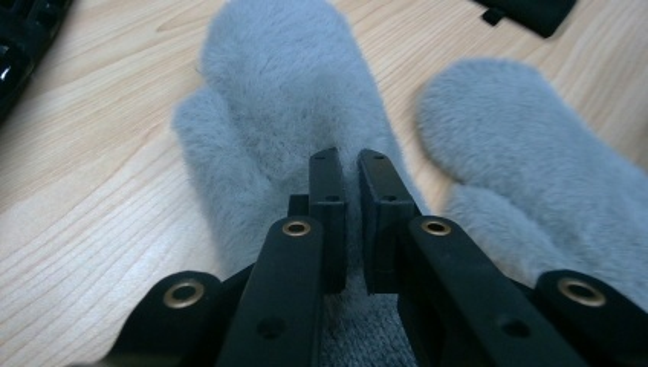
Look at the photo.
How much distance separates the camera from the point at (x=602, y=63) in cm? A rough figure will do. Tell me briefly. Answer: The point at (x=602, y=63) sits about 26 centimetres away.
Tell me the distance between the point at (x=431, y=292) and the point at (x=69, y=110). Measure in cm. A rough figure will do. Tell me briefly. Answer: Approximately 20 centimetres.
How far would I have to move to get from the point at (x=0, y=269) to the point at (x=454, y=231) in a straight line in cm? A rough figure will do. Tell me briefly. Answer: Approximately 18 centimetres.
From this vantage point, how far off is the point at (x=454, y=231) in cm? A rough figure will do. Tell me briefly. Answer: I'd say 7 centimetres.
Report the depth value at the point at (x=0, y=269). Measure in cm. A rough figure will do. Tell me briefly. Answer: The depth is 14 centimetres.
